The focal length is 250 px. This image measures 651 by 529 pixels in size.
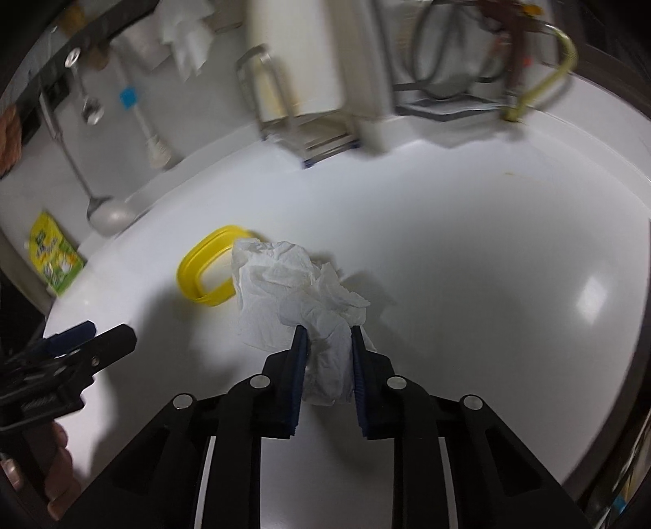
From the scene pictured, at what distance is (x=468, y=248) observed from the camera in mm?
156

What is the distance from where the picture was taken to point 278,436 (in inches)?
2.56

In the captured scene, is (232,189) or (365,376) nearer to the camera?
(365,376)

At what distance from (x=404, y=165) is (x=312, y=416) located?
0.249 meters

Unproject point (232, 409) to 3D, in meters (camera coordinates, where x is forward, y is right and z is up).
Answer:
(0.063, -0.028, -0.039)

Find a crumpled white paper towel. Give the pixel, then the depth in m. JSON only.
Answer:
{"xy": [293, 293], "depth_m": 0.127}

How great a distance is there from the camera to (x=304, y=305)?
0.401ft

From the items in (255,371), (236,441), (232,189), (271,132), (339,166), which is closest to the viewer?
(236,441)

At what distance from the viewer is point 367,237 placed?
18.5 centimetres

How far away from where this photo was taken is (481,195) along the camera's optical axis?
0.613 ft

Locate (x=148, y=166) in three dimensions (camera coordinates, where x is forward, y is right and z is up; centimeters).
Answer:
(35.3, -34.2, 21.2)

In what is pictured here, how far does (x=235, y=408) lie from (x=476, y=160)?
12.04 inches

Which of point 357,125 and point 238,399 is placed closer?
point 238,399

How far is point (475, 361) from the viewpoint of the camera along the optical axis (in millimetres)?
111

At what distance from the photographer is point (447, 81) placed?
0.682 ft

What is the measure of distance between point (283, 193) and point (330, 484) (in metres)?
0.259

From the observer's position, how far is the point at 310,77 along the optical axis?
0.567 feet

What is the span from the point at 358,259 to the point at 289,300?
69mm
